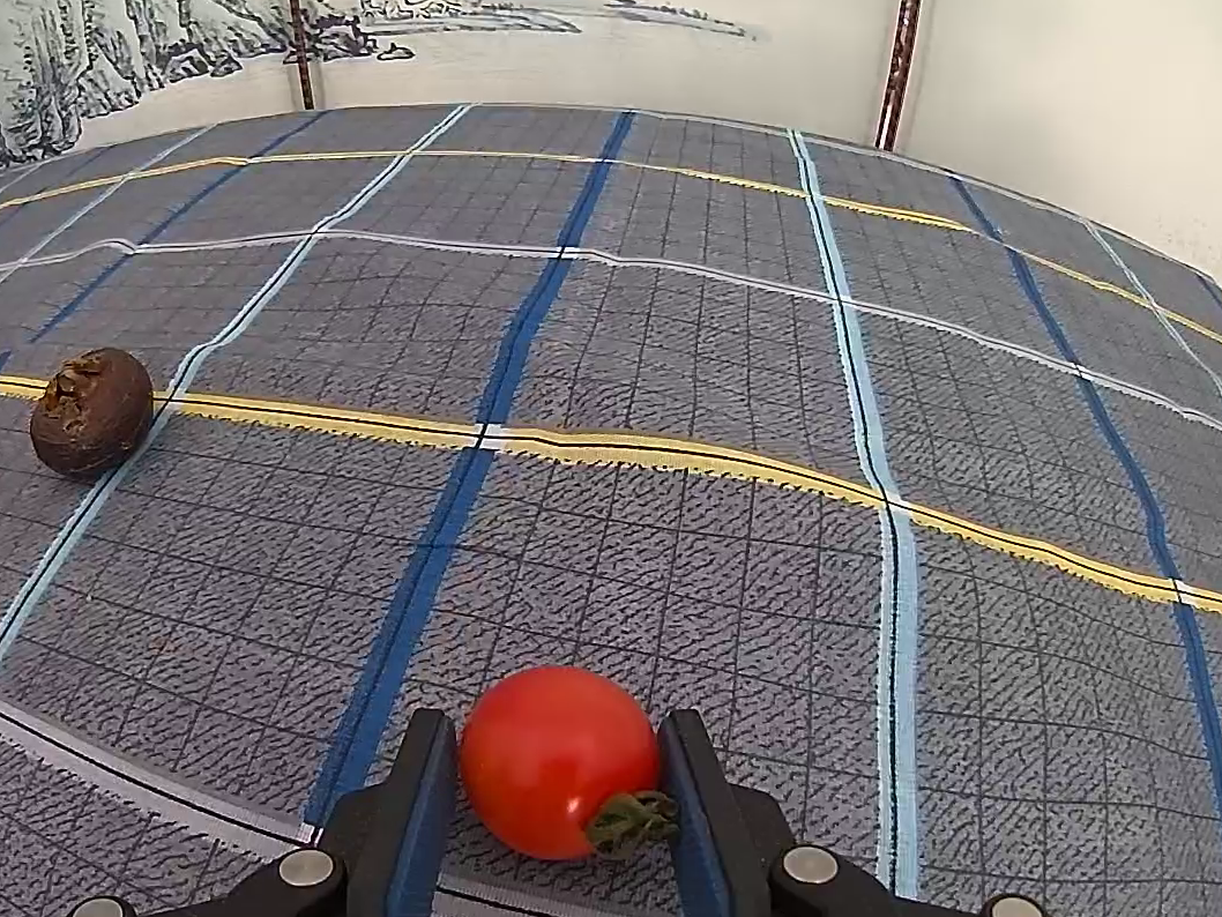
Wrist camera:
Side to side, the width of the small red tomato at [560, 760] is about 30 millimetres.
The direct distance between the small red tomato at [560, 760] and the dark brown fruit at [92, 411] works out to 161 millimetres.
